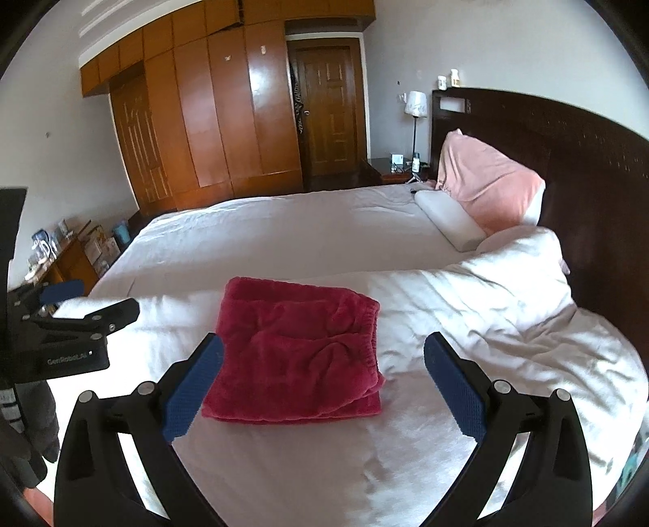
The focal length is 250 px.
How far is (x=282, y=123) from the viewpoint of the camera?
2.015 m

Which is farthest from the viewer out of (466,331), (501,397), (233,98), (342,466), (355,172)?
(355,172)

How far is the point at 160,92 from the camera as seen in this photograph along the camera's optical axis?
1.630m

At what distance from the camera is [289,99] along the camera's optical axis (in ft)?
6.140

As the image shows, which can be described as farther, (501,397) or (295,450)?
(295,450)

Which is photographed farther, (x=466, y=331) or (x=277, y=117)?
(x=277, y=117)

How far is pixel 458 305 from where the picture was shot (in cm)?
51.5

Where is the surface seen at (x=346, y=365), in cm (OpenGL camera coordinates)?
(3.1, -14.7, -35.2)

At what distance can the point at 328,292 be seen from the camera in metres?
0.466

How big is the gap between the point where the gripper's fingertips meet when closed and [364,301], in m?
0.317

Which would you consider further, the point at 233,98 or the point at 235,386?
the point at 233,98

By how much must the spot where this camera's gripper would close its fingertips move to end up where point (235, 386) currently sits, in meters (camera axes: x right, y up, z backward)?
(-0.141, -0.148, -0.210)

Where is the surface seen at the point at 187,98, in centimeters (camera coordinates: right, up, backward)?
(-132.4, 161.9, -173.9)

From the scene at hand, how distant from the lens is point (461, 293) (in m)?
0.528

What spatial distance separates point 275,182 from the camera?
241.4 centimetres

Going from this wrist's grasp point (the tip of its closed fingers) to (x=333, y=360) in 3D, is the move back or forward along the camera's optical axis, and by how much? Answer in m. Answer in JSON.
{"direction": "forward", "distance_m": 0.230}

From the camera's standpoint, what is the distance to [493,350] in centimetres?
41.9

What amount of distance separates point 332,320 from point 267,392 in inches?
6.28

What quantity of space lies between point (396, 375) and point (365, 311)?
0.139 meters

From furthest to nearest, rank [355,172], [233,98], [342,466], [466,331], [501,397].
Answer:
[355,172] > [233,98] > [466,331] > [342,466] > [501,397]

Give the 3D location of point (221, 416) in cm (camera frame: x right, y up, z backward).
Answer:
(-16.0, -23.2, -31.4)

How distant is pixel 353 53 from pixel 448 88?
1656 millimetres

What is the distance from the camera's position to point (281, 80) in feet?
5.727

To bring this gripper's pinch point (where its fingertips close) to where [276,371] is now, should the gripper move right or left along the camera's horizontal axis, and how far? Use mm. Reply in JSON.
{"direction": "left", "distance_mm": 76}

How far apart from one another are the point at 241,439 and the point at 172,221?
1596mm

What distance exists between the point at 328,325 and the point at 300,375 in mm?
100

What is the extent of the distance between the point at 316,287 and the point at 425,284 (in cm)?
27.0
